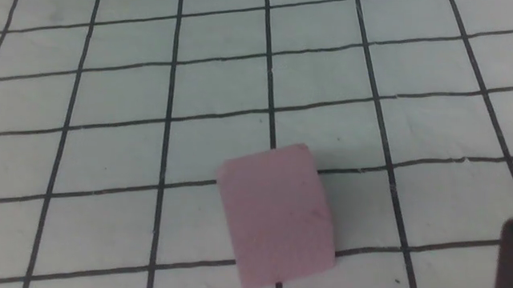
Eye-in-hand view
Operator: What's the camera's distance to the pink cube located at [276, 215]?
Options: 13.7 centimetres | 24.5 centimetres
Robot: 24.5 centimetres
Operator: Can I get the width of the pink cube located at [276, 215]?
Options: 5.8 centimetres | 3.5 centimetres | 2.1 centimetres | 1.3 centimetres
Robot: 3.5 centimetres
